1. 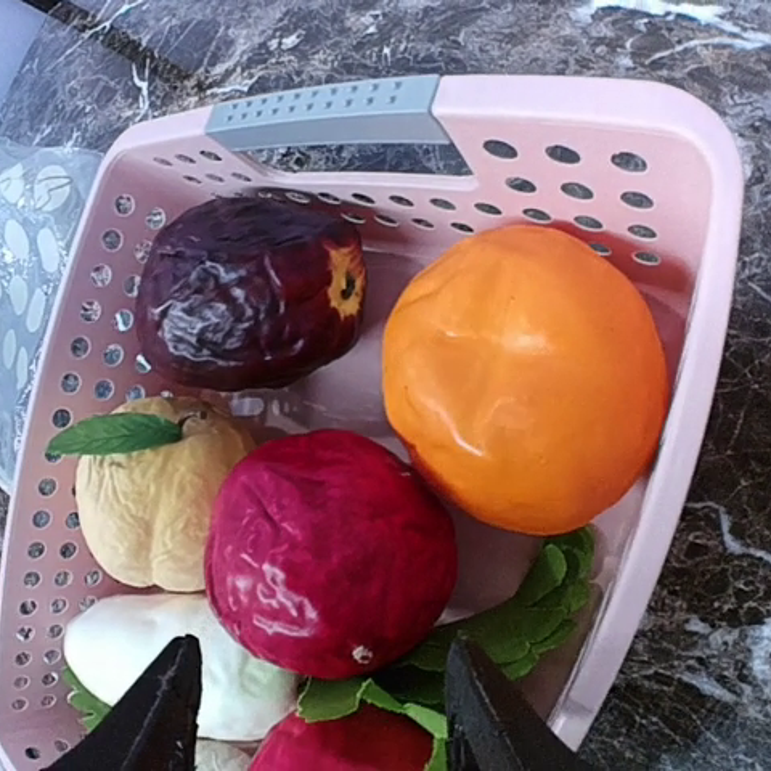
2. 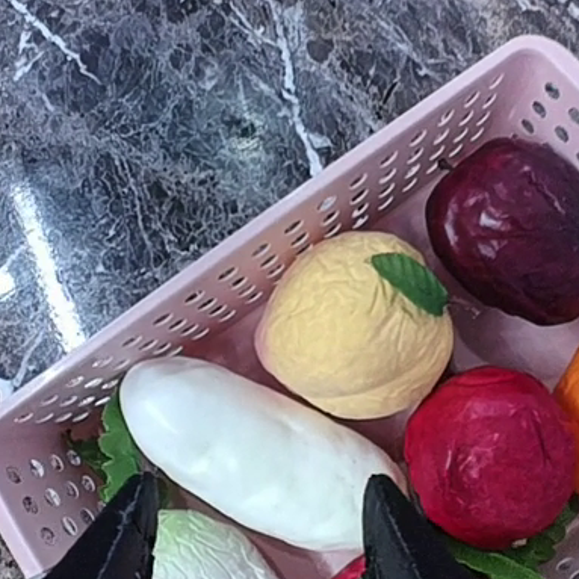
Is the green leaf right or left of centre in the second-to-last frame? left
